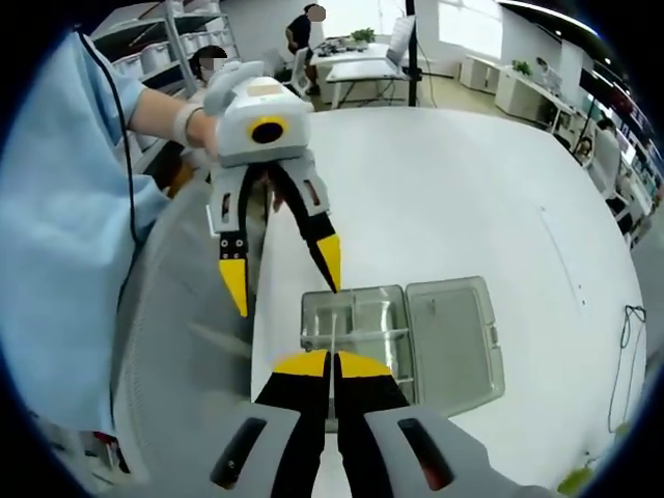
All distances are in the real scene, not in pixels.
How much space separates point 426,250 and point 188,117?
0.379 metres

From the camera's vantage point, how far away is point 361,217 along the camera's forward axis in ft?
1.152

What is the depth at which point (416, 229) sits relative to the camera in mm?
326

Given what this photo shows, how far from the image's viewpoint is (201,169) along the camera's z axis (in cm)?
168.7

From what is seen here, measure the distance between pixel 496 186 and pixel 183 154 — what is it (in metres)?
2.127

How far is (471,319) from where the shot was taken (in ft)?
0.724

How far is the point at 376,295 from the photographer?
24.4 cm

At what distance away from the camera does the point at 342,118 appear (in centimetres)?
55.8

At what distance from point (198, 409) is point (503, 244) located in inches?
20.33

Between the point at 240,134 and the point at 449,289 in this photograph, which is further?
the point at 449,289

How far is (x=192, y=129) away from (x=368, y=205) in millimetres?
294

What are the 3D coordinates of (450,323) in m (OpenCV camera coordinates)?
(0.139, 0.081, 0.223)

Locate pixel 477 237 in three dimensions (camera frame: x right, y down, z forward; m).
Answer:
(0.238, -0.028, 0.304)

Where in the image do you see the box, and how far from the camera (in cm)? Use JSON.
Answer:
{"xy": [446, 336], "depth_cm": 21.6}

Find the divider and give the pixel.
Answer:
(332, 334)

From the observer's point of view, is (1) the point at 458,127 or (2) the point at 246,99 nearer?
(2) the point at 246,99

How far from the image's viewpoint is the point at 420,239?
31.6cm

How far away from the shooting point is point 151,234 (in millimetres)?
203

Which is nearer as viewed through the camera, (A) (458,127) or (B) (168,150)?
(A) (458,127)
